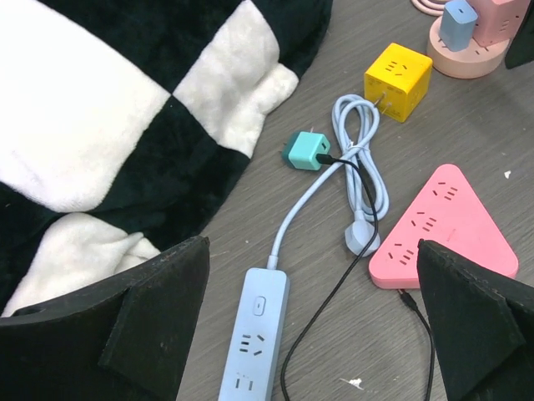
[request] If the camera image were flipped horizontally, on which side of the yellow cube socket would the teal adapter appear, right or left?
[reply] right
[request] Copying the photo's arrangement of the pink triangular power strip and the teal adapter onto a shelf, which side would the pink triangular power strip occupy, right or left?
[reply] right
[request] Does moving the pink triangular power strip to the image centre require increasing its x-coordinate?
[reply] no
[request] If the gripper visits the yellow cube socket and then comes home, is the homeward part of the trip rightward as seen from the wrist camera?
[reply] no
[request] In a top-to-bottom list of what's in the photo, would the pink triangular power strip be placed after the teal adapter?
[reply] yes
